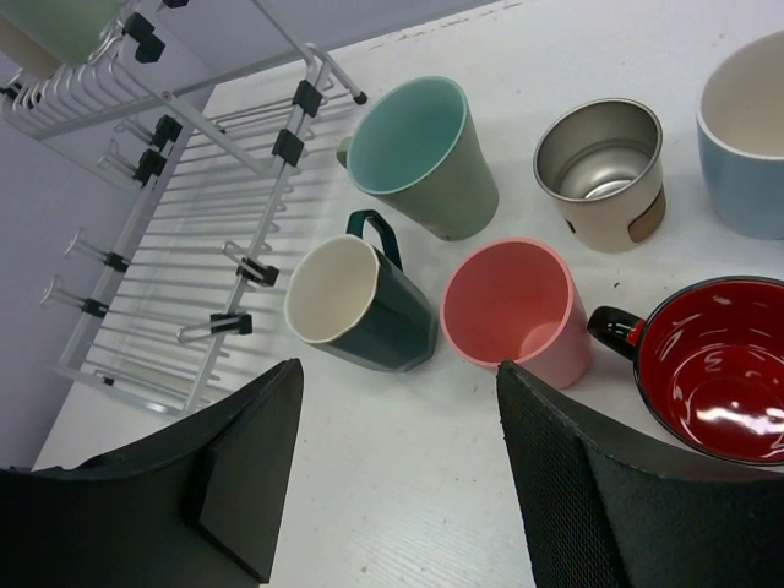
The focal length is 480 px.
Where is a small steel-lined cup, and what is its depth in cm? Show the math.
Position in the image: (597, 159)
Endpoints: (595, 102), (603, 250)
Size in pixels = sqrt((603 - 595)**2 + (250 - 102)**2) = 148 px
Physical size ~ 10.1 cm
Distance from the camera = focal length * physical size / size in pixels = 480 * 10.1 / 148 = 32.8 cm
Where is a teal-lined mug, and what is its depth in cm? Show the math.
Position in the image: (412, 156)
Endpoints: (373, 106), (494, 212)
Size in pixels = sqrt((494 - 373)**2 + (212 - 106)**2) = 161 px
Physical size ~ 13.4 cm
Distance from the camera = focal length * physical size / size in pixels = 480 * 13.4 / 161 = 40.0 cm
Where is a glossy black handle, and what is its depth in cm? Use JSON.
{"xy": [358, 217], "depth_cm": 36.9}
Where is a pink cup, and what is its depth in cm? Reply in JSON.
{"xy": [512, 305], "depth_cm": 33.4}
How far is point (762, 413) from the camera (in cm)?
24.8
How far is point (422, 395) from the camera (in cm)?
39.4
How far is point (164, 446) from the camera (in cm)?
8.0
